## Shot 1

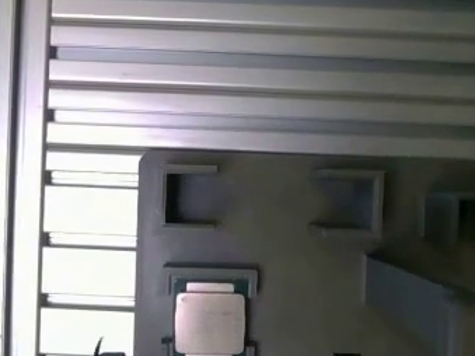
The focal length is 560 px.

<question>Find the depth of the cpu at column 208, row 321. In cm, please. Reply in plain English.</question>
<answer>The depth of the cpu at column 208, row 321 is 33 centimeters.</answer>
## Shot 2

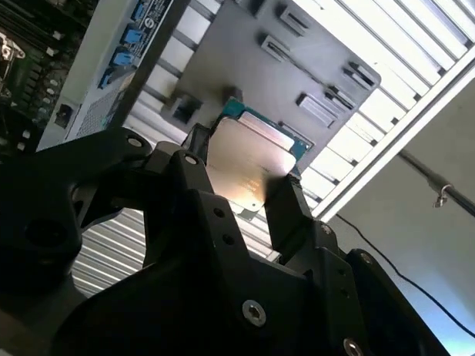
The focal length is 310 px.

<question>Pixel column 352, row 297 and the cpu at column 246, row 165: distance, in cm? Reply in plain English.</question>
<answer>Measured in 3D, the distance from pixel column 352, row 297 to the cpu at column 246, row 165 is 8 centimeters.</answer>
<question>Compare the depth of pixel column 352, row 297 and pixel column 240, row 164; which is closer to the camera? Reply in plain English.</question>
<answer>When pixel column 352, row 297 and pixel column 240, row 164 are compared by distance to the camera, the closer is pixel column 352, row 297.</answer>
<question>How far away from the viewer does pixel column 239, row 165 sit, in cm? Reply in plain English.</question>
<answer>Seen from the camera, pixel column 239, row 165 lies at a depth of 15 centimeters.</answer>
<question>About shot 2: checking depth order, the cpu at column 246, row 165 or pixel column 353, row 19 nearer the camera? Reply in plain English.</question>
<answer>Of the two, the cpu at column 246, row 165 and pixel column 353, row 19, the one nearest the camera is the cpu at column 246, row 165.</answer>
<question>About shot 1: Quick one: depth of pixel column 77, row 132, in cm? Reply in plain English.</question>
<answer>The z-distance from the camera to pixel column 77, row 132 is 35 centimeters.</answer>
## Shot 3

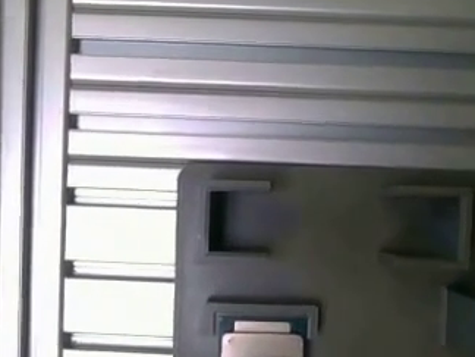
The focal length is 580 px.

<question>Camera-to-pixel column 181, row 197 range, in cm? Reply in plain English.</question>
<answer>Pixel column 181, row 197 is at a depth of 31 centimeters.</answer>
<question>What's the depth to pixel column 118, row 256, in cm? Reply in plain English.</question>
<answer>Seen from the camera, pixel column 118, row 256 lies at a depth of 31 centimeters.</answer>
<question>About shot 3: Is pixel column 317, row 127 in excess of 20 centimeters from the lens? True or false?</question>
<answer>true</answer>
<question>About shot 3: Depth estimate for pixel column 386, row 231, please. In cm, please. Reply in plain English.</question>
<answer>The camera sees pixel column 386, row 231 at a depth of 30 centimeters.</answer>
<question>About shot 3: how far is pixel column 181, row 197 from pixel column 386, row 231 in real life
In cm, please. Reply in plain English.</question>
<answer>The distance from pixel column 386, row 231 to pixel column 181, row 197 is 11 centimeters.</answer>
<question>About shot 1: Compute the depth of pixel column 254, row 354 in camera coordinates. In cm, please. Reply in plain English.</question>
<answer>The range from the camera to pixel column 254, row 354 is 34 centimeters.</answer>
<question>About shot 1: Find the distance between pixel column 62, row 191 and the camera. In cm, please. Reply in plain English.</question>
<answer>From where the picture was taken, pixel column 62, row 191 is about 35 centimeters away.</answer>
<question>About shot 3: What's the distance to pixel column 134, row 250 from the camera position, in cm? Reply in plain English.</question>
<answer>From where the picture was taken, pixel column 134, row 250 is about 31 centimeters away.</answer>
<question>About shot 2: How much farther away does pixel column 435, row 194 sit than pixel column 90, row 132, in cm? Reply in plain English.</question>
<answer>The range offset of pixel column 435, row 194 beyond pixel column 90, row 132 is 116 centimeters.</answer>
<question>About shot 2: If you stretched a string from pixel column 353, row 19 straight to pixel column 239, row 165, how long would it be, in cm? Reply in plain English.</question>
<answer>In the real scene, pixel column 353, row 19 and pixel column 239, row 165 are separated by 32 centimeters, point to point.</answer>
